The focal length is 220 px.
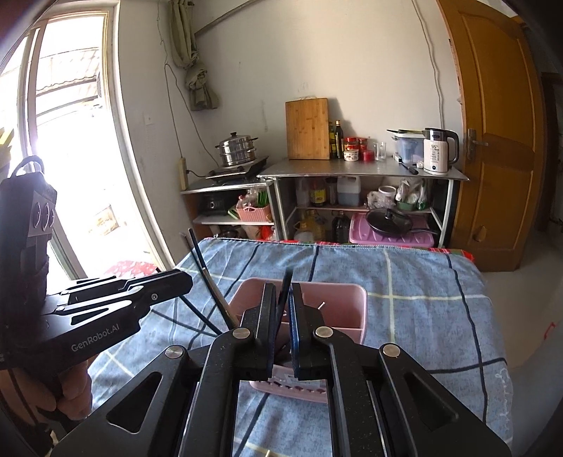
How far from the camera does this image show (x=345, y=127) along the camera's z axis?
4.319 feet

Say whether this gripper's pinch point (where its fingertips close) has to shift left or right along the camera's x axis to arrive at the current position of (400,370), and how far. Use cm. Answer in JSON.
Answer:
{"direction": "right", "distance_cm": 3.9}

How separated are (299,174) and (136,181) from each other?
1052 mm

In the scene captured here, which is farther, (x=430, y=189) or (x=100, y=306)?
(x=430, y=189)

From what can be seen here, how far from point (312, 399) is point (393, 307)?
8.48 inches

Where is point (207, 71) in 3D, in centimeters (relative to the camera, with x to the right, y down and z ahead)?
(-60.2, -137.0, 134.3)

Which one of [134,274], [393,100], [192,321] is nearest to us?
[192,321]

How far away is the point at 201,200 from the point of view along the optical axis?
160.2 cm

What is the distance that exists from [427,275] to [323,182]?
1172 mm

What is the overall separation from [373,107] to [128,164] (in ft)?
5.43

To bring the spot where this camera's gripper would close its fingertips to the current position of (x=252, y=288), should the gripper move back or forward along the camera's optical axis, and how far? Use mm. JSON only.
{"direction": "forward", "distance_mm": 132}

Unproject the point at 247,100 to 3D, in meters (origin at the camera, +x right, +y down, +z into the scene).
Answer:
(-0.251, -1.044, 1.424)

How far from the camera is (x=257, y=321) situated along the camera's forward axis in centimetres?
8.8

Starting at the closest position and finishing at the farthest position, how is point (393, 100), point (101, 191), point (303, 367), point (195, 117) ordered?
point (303, 367) → point (393, 100) → point (195, 117) → point (101, 191)

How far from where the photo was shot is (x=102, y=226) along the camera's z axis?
2982 millimetres

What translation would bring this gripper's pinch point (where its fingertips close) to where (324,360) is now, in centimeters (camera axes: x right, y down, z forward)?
(1.5, 0.8, -6.1)

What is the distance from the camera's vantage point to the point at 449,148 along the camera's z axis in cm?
80.1

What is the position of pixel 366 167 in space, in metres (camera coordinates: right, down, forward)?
(0.497, -0.397, 1.136)

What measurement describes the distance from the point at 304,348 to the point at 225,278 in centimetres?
44.9

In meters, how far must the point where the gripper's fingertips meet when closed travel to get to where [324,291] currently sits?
0.13

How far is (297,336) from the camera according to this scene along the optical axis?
0.08 m

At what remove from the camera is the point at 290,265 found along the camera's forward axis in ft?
1.61

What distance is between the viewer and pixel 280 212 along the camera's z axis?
1328mm

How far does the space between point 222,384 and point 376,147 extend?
4.806 ft

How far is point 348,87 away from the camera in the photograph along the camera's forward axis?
1.16 metres
